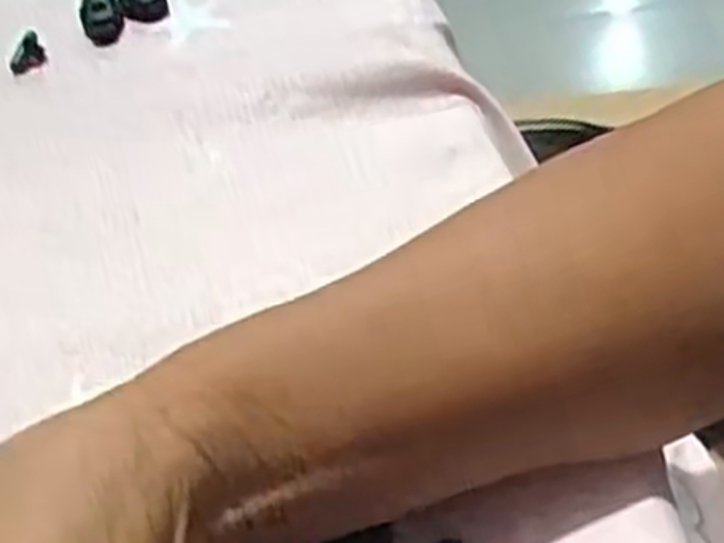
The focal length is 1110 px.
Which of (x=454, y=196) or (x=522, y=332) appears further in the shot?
(x=454, y=196)

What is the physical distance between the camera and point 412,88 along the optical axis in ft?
1.38

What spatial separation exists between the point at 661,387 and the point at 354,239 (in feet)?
0.41

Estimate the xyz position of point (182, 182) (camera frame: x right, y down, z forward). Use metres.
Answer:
(-0.065, -0.032, 0.402)

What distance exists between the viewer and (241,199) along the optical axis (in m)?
0.39

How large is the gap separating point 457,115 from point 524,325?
0.15m

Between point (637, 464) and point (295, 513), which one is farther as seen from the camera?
point (637, 464)

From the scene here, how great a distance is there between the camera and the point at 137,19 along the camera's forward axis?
1.541 ft

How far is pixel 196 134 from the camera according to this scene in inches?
16.57

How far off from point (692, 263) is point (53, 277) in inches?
8.41

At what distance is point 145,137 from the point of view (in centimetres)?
42.6

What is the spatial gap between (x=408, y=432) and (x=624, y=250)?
7.5 cm

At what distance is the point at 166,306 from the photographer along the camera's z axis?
1.202ft

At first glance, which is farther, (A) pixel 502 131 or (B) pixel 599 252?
(A) pixel 502 131

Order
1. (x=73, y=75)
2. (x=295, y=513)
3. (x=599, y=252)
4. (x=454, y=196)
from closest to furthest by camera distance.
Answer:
(x=295, y=513) < (x=599, y=252) < (x=454, y=196) < (x=73, y=75)

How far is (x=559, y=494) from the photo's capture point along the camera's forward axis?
0.30 meters

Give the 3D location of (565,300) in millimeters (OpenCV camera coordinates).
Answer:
(53, 7, 285)

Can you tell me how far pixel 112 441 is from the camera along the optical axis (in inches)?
9.26

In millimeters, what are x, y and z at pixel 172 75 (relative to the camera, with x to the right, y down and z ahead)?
(-76, -78, 444)

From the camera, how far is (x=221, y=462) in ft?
0.80

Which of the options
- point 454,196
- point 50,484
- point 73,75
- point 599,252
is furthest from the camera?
point 73,75

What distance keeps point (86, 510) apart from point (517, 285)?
123 mm

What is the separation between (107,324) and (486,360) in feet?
0.47
